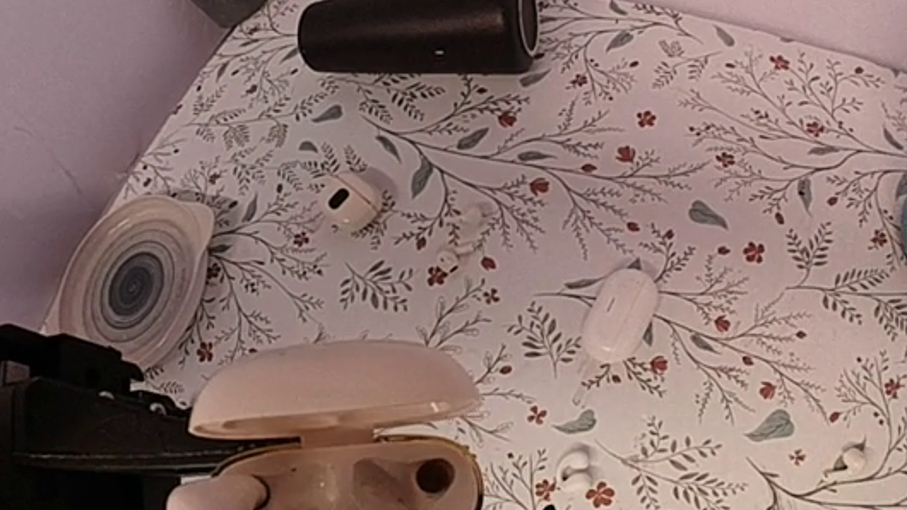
Prompt: Which side of the shut white case near (618,312) is the round plate near (134,283) on in the image, left or right?
A: right B: left
Response: B

Prompt: To reach the shut white case near (618,312), does the black cylinder need to go left or right, judging by the image?
A: left B: right
Response: B

Prompt: In screen terms, is the shut white case near (618,312) up or down from the black cylinder?
A: down B: up
Response: A

Prompt: Taking the round plate near (134,283) as the starting point, is the black cylinder up or down in the frame?
A: up B: down
Response: A

